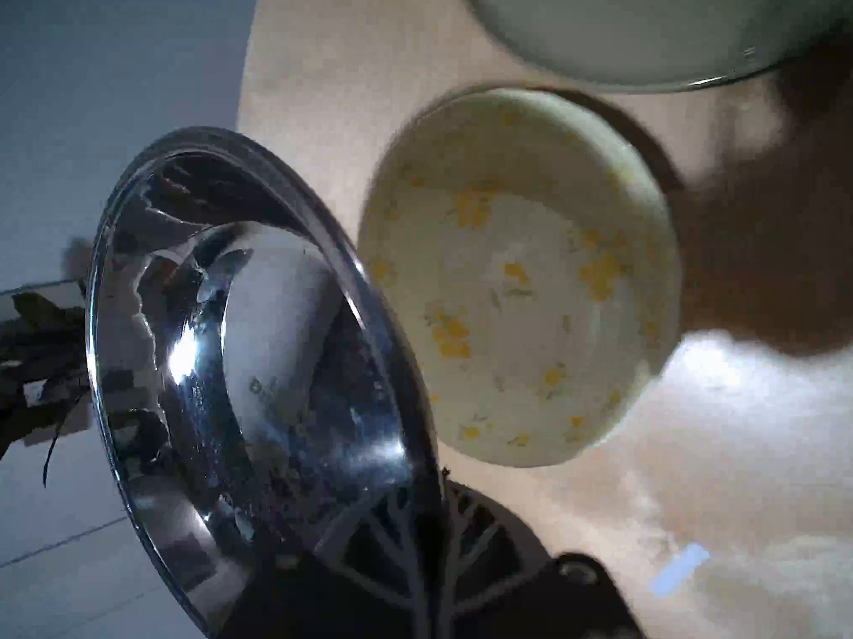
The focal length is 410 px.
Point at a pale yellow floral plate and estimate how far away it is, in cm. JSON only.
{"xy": [518, 245], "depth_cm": 21.0}
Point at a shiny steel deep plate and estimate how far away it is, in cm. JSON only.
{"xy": [229, 478], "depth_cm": 20.6}
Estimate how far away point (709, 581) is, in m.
0.191
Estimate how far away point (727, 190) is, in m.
0.149
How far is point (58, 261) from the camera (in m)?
1.150
